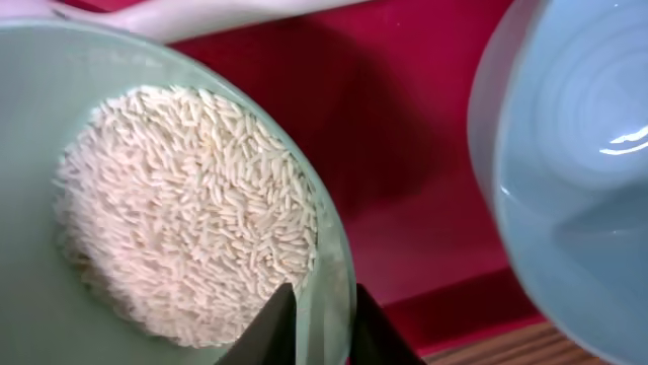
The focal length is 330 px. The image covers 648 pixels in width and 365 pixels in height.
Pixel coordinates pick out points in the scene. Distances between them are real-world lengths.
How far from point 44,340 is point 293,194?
0.330 ft

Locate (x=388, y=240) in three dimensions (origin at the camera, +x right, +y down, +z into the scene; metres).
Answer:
(0.024, 0.022, 0.125)

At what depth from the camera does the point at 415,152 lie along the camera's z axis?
0.376 ft

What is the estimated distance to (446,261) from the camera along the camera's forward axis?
12.7cm

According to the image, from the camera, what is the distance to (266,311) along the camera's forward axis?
2.95 inches

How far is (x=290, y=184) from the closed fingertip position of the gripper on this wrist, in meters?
0.038

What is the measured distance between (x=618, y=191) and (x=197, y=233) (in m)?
0.149

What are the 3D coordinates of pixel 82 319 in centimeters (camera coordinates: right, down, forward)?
(-9.2, 5.1, 12.3)

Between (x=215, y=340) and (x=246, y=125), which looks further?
(x=215, y=340)

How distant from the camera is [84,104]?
0.107 metres

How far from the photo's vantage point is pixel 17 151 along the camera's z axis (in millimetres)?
106

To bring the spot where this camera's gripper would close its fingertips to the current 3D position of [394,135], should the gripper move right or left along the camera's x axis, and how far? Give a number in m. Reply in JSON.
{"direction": "right", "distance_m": 0.025}

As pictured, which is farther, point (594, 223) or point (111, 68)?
point (594, 223)

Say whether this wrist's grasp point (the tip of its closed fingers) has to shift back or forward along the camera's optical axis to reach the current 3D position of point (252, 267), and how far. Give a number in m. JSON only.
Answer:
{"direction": "forward", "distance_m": 0.022}

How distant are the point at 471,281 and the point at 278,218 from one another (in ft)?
0.260

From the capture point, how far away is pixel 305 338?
9.9cm

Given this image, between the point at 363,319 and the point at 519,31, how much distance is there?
9.5cm

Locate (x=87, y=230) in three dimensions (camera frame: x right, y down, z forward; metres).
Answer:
(-0.088, 0.017, 0.121)

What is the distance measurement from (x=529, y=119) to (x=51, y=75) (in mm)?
148

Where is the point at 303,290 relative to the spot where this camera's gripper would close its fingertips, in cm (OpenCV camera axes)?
(-0.6, 0.3, 1.7)

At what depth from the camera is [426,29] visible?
102mm

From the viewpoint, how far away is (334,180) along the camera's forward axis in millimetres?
119

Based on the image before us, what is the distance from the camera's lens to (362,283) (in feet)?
0.430

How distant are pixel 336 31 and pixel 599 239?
4.73 inches
